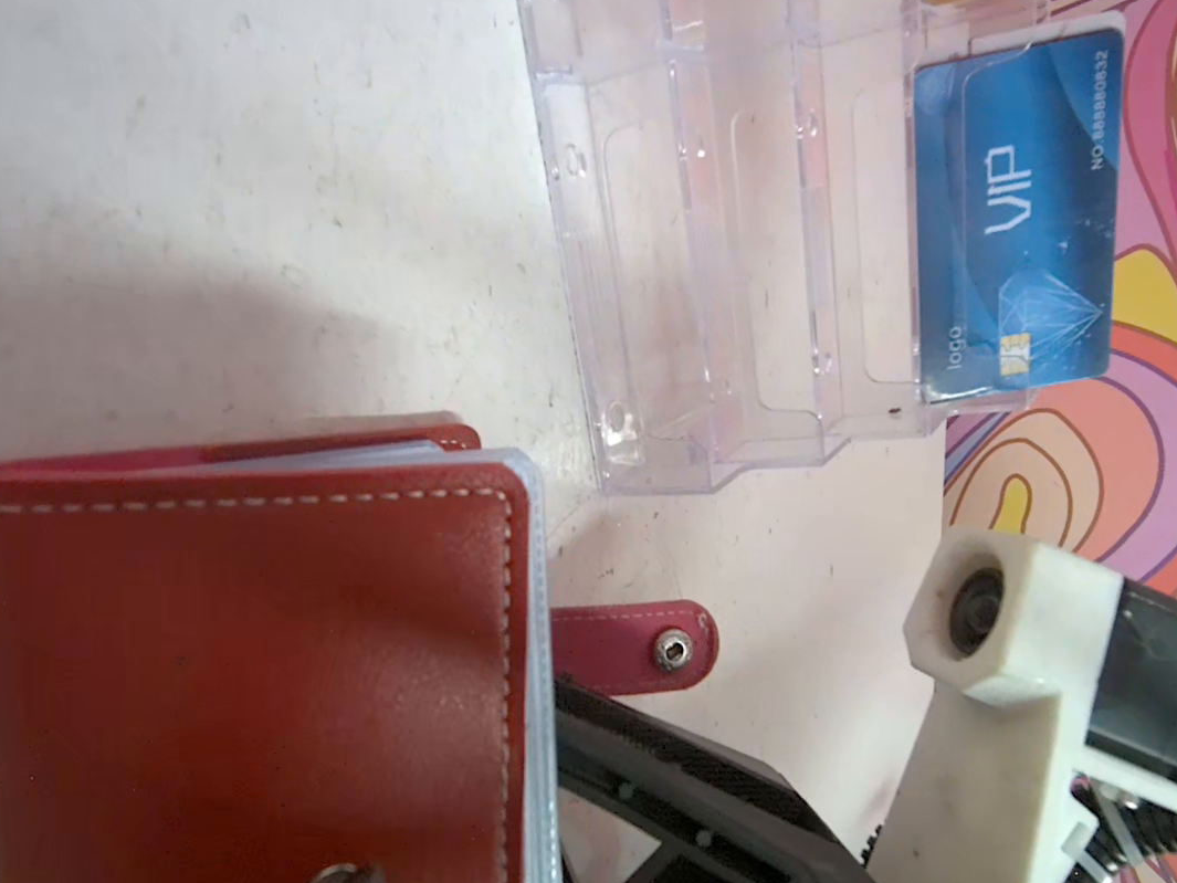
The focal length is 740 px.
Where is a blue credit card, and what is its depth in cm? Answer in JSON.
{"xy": [1017, 116], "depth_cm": 20.2}
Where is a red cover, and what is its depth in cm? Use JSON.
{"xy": [250, 647], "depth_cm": 8.9}
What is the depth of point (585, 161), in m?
0.192
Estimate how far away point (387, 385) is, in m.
0.141
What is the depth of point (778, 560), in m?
0.322
